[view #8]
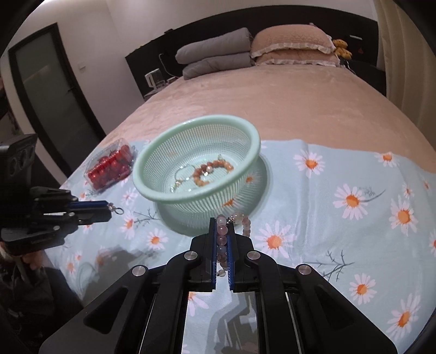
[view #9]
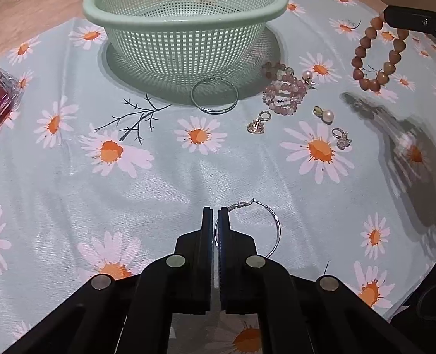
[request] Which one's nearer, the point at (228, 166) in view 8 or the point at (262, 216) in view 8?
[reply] the point at (262, 216) in view 8
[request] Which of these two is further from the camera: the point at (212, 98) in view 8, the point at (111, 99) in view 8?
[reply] the point at (111, 99) in view 8
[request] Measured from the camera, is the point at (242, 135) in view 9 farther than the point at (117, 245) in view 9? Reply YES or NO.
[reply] YES
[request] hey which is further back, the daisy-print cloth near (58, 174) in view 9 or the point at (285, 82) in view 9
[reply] the point at (285, 82) in view 9
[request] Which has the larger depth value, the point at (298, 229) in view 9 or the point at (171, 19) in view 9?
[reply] the point at (298, 229) in view 9
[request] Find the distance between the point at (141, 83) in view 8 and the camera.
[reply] ~1878 millimeters
